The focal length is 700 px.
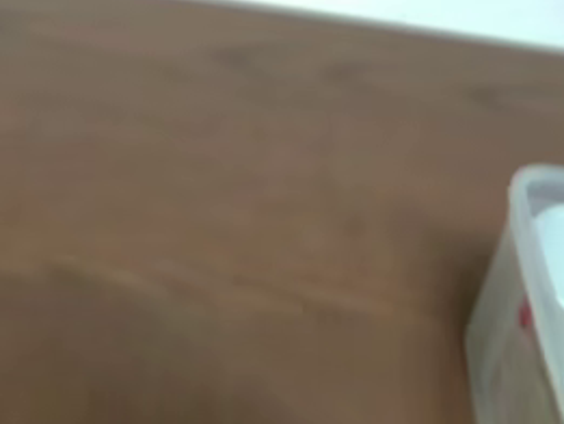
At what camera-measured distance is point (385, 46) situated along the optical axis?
1.932 feet

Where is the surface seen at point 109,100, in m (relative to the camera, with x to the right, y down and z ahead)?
(-0.118, -0.075, 0.471)

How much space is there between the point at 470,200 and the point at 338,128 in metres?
0.101

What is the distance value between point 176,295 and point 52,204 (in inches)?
3.73

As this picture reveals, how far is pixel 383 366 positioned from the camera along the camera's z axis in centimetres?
33.7

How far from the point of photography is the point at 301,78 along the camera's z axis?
0.530 metres

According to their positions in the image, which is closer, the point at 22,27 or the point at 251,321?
the point at 251,321

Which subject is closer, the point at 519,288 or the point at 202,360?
the point at 519,288

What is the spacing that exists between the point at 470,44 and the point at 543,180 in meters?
0.339

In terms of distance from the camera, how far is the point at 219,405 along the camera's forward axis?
0.306 m

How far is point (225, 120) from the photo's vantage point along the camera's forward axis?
18.63 inches

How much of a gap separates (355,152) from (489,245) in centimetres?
10.6

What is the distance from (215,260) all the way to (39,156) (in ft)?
0.434

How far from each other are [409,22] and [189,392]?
1.370ft

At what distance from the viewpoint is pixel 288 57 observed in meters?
0.550

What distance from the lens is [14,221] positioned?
0.371m

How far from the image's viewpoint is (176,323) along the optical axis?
336mm

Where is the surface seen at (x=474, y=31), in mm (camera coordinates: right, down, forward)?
(163, -154, 616)

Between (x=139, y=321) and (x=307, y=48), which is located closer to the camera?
(x=139, y=321)

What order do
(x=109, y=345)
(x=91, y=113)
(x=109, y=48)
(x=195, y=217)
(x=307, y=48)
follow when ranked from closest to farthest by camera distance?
1. (x=109, y=345)
2. (x=195, y=217)
3. (x=91, y=113)
4. (x=109, y=48)
5. (x=307, y=48)

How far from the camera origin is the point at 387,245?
40.3 centimetres

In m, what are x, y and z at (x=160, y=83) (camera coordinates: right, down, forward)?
(-0.087, -0.091, 0.497)

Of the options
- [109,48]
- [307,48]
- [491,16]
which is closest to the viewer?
[109,48]
